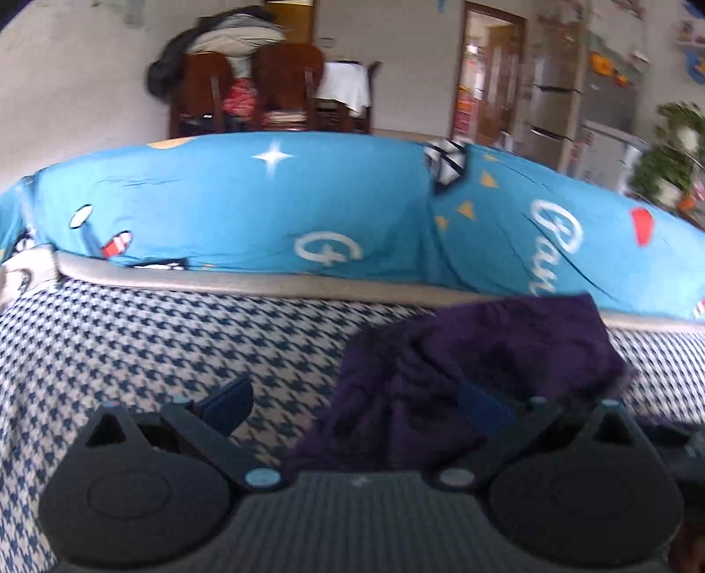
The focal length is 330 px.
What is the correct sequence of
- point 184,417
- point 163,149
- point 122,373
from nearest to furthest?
1. point 184,417
2. point 122,373
3. point 163,149

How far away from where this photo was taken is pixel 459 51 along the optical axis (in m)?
3.04

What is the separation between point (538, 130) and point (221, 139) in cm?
265.3

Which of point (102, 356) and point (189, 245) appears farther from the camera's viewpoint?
point (189, 245)

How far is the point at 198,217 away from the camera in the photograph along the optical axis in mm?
386

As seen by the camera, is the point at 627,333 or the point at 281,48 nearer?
the point at 627,333

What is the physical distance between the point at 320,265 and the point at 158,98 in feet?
5.20

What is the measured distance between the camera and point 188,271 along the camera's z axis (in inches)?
15.59

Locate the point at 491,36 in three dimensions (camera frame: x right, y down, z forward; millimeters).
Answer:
(1824, -3691, 3121)

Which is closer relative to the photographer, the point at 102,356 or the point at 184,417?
the point at 184,417

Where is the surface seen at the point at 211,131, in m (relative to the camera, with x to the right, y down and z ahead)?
(-0.736, -0.857, 1.348)

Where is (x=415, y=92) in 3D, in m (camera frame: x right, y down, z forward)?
(0.681, -2.574, 3.365)

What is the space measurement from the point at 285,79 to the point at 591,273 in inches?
58.05

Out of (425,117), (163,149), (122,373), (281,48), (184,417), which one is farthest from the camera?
(425,117)

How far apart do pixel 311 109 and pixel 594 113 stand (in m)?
1.90

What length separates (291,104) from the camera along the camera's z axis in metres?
1.35

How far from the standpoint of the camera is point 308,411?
26.8cm

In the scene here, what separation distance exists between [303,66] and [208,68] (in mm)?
446

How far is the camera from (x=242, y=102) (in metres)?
1.30

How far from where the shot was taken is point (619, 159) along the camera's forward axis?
4.273ft

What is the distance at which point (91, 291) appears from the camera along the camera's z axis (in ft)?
1.17

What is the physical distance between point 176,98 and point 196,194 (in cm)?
136.9

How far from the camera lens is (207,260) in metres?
0.41
